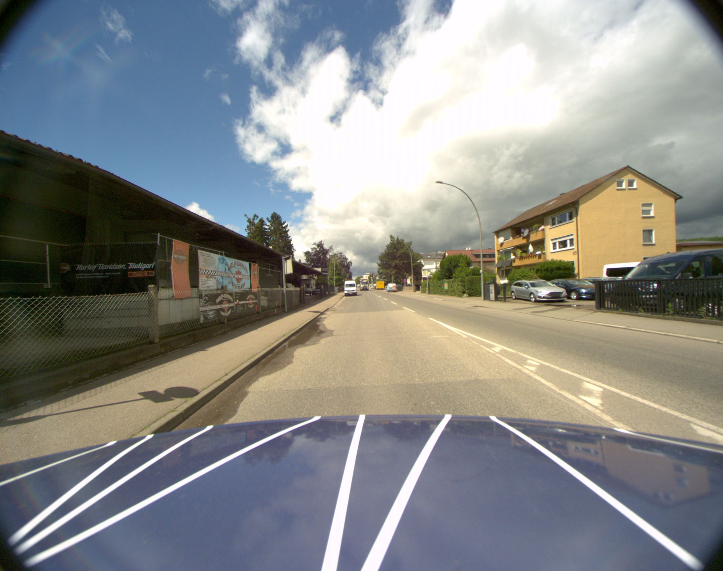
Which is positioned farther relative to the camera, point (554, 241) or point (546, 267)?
point (554, 241)

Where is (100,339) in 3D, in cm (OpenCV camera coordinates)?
(-707, 137, 683)

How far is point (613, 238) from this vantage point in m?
25.1

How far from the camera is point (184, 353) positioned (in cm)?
626

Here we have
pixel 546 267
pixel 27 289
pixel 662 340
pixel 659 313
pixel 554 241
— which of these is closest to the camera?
pixel 27 289

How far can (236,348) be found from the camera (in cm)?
678

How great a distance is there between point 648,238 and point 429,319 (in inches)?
1167

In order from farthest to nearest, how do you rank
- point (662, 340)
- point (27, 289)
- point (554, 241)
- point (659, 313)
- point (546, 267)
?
point (554, 241), point (546, 267), point (659, 313), point (662, 340), point (27, 289)

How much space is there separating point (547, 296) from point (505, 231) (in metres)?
25.3

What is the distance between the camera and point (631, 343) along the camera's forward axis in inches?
261

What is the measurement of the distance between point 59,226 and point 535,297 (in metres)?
23.1

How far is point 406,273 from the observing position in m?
55.8

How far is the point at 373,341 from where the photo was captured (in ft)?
24.9

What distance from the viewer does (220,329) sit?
8102 millimetres

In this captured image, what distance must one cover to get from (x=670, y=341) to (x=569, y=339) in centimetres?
238

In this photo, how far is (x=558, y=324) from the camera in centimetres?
959

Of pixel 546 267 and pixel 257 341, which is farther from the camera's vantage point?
pixel 546 267

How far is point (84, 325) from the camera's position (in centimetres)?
684

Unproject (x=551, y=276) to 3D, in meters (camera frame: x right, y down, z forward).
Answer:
(18.96, -1.14, 25.53)

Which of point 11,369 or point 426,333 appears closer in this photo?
point 11,369

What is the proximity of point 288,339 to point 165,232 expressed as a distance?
10042 millimetres

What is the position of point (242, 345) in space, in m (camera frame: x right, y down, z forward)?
(-3.39, 1.60, 7.14)

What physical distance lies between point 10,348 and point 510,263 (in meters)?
41.8
